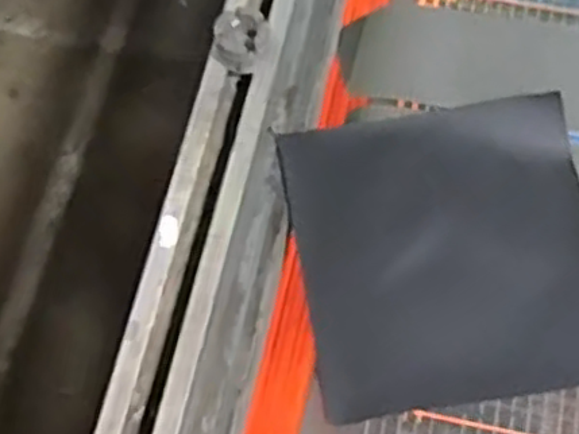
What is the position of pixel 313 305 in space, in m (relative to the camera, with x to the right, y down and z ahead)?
(0.016, 0.056, 0.530)

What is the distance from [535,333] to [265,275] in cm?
17.7

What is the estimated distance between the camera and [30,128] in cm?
135.8

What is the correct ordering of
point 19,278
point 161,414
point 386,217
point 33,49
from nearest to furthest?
point 161,414 → point 386,217 → point 19,278 → point 33,49

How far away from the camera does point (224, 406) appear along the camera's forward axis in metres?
0.52

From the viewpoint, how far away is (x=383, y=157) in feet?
1.83

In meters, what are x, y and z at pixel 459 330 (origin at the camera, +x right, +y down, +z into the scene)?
(0.107, 0.072, 0.518)

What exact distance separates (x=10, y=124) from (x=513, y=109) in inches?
40.23

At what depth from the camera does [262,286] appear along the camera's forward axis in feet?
1.79

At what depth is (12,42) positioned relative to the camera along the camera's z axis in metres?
1.43

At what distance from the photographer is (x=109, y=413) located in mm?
495

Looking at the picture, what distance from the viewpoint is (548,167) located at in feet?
1.76

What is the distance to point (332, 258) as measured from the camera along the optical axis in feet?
1.78

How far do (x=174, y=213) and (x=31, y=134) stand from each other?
890 mm

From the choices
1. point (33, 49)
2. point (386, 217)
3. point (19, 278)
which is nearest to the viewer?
point (386, 217)

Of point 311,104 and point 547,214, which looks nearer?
point 547,214

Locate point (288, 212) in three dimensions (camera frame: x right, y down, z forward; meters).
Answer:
(-0.001, -0.003, 0.556)

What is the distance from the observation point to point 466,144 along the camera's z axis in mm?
547

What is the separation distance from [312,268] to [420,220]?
77 mm

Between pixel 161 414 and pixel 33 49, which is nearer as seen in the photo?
pixel 161 414

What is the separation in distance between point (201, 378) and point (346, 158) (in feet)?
0.57

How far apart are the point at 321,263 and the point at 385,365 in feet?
0.25

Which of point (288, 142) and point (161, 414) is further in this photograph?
point (288, 142)
